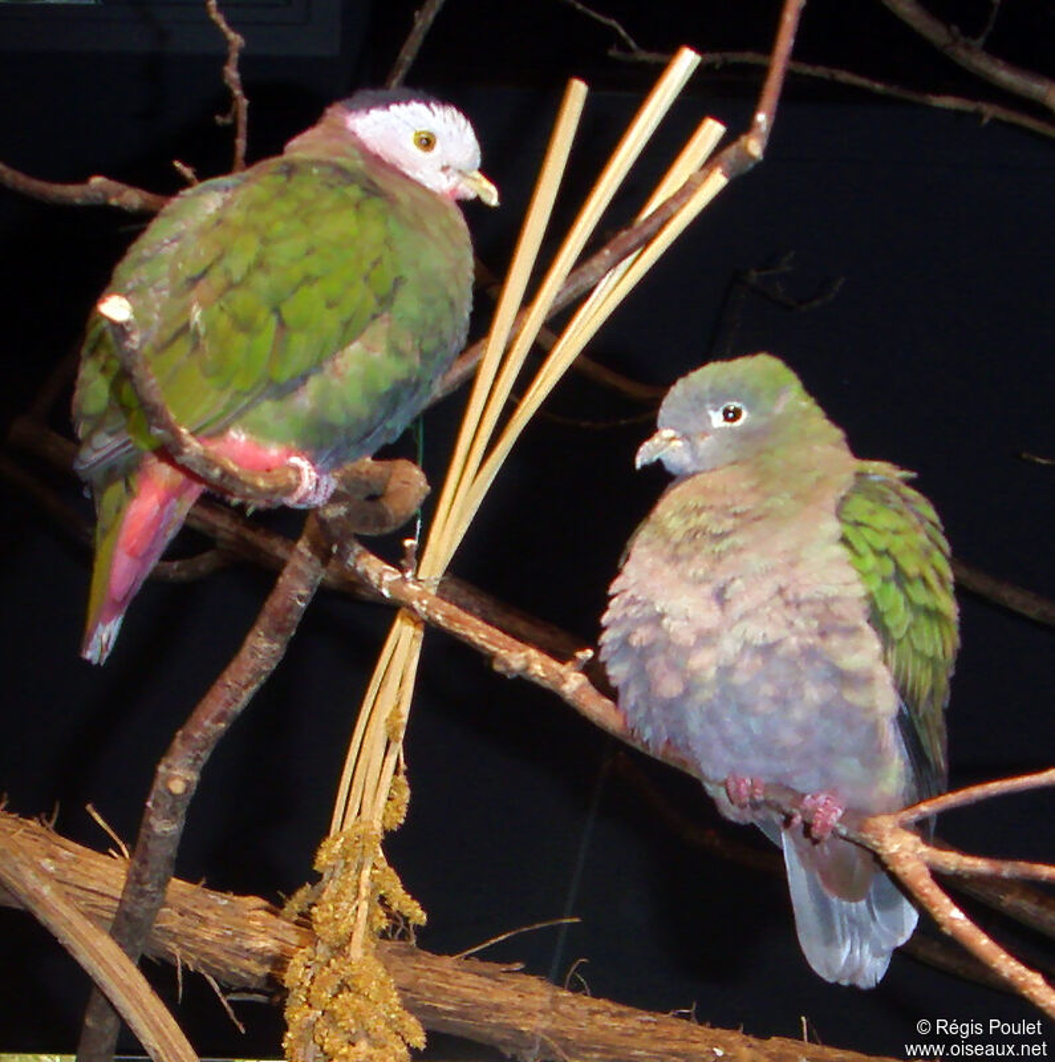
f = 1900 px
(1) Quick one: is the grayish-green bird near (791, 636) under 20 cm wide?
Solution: Yes.
